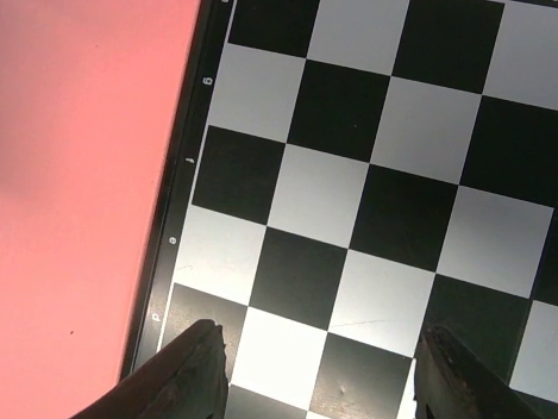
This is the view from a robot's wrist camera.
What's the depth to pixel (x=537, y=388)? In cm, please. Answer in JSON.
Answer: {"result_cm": 15.2}
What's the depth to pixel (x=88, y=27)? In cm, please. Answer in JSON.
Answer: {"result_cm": 20.7}
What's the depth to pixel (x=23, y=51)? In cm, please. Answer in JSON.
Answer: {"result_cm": 21.8}
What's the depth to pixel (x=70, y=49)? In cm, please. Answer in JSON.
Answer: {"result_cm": 21.1}
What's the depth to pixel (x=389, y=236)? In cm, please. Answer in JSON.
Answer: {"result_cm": 16.3}
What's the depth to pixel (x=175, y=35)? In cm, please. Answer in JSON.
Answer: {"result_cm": 19.5}
